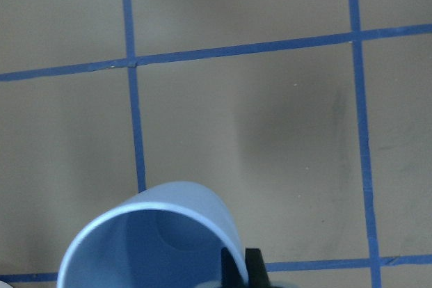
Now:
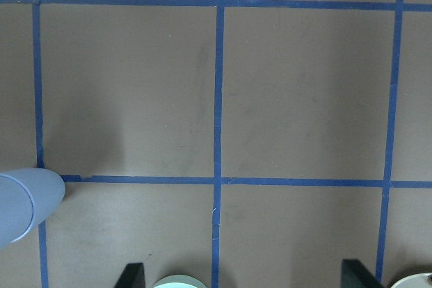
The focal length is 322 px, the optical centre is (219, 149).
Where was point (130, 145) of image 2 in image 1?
[256, 225]
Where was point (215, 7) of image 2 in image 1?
[350, 42]
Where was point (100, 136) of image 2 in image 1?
hidden
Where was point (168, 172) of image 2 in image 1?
[308, 255]
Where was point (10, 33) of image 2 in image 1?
[104, 104]
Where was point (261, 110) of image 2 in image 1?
[425, 164]
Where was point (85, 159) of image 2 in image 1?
hidden
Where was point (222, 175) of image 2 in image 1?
[381, 254]
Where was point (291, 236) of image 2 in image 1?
out of view
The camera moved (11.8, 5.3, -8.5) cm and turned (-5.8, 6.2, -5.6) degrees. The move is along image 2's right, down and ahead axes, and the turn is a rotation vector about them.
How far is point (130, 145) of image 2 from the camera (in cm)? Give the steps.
Match in image 1: (256, 225)
Lens distortion: small
With the camera's turn undone = (256, 225) rotated by (5.8, -6.2, 5.6) degrees = (215, 192)
Parallax in x = 215 - 130 = 85 px
Pixels from centre = 215 - 219 = -4 px
Depth = (focal length * move right - pixels from centre * move ahead) / parallax = (322 * 11.8 - (-4) * (-8.5)) / 85 = (3799.6 - 34) / 85 = 3765.6 / 85 = 44.3 cm
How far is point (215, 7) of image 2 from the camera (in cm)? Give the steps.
Match in image 1: (350, 42)
Lens distortion: small
With the camera's turn undone = (350, 42) rotated by (5.8, -6.2, 5.6) degrees = (326, 21)
Parallax in x = 326 - 215 = 111 px
Pixels from centre = 326 - 219 = 107 px
Depth = (focal length * move right - pixels from centre * move ahead) / parallax = (322 * 11.8 - 107 * (-8.5)) / 111 = (3799.6 - (-909.5)) / 111 = 4709.1 / 111 = 42.4 cm
